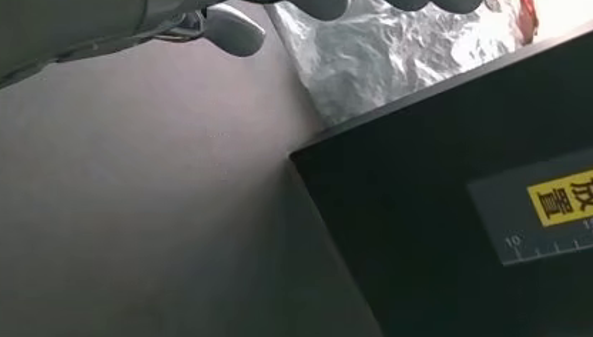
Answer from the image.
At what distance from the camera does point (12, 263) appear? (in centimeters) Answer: The camera sees point (12, 263) at a depth of 21.2 cm.
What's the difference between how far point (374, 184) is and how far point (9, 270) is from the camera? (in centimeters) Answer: Point (374, 184) sits deeper in the scene than point (9, 270), by 11.5 cm.
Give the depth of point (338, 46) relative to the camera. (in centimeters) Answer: The distance from the camera to point (338, 46) is 39.2 cm.
